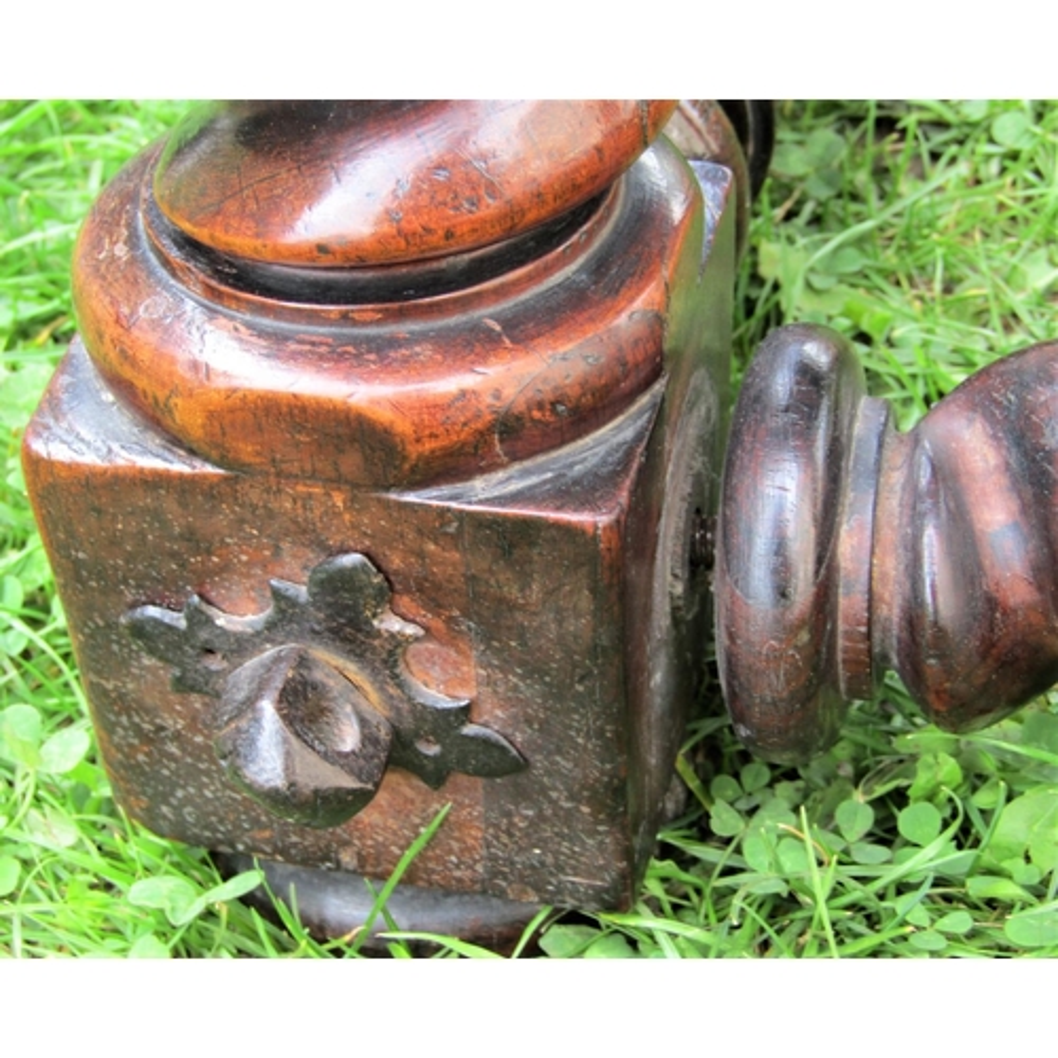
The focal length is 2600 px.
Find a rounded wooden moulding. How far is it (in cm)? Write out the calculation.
Position in the image: (392, 312)
Opposite edges: (83, 320), (697, 252)
Apparent size = √((697 − 83)² + (320 − 252)²) = 618 px
Actual size ≈ 7.4 cm
Distance = focal length × actual size ÷ apparent size = 2600 × 7.4 ÷ 618 = 31.1 cm
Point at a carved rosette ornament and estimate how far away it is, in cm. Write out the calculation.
Position in the image: (320, 695)
Opposite edges: (130, 614), (515, 771)
Apparent size = √((515 − 130)² + (771 − 614)²) = 416 px
Actual size ≈ 5.3 cm
Distance = focal length × actual size ÷ apparent size = 2600 × 5.3 ÷ 416 = 33.1 cm
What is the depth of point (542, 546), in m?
0.311
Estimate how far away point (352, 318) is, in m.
0.311
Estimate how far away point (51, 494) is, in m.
0.330
